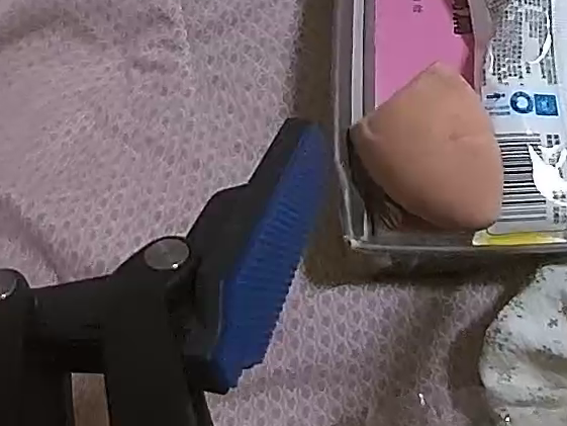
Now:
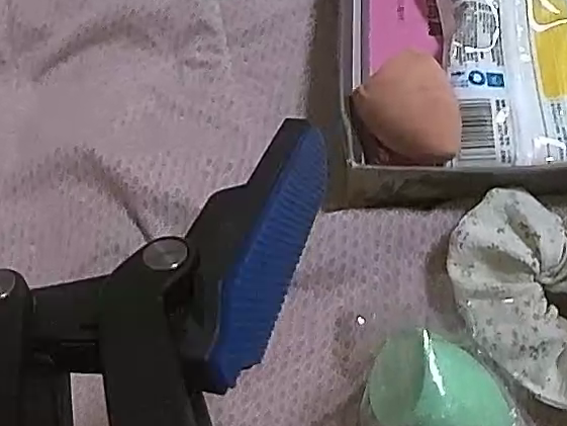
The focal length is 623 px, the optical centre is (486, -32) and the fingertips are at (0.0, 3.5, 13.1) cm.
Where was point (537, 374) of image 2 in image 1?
out of view
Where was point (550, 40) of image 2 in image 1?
out of view
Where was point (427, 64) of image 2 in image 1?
[456, 94]
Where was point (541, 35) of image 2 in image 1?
out of view
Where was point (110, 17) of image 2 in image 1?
[41, 2]
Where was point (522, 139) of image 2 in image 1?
out of view
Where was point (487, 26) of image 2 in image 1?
[536, 29]
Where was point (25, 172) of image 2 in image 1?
out of view
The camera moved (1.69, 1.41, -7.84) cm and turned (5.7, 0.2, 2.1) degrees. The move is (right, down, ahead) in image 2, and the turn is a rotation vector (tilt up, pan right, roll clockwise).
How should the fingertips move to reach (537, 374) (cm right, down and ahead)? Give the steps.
In image 1: out of view, so can't triangulate
Depth by eye ≈ 19.7 cm
Right of the camera ≈ 1.9 cm
Down from the camera ≈ 15.2 cm
From the fingertips = (right, down, depth) − fingertips = (1.9, 15.2, 19.7) − (0.0, 3.5, 13.1) = (1.9, 11.7, 6.6) cm
If I closed now, would that point be between the fingertips? no
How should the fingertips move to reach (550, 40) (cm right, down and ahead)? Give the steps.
In image 1: out of view, so can't triangulate
Depth by eye ≈ 29.3 cm
Right of the camera = (x − centre x) × depth ÷ focal length = (550 − 486) × 29.3 ÷ 623 = 3.0 cm
Down from the camera = (y − centre y) × depth ÷ focal length = (40 − (-32)) × 29.3 ÷ 623 = 3.4 cm
From the fingertips = (right, down, depth) − fingertips = (3.0, 3.4, 29.3) − (0.0, 3.5, 13.1) = (3.0, -0.1, 16.2) cm
If I closed now, would that point be between the fingertips? no
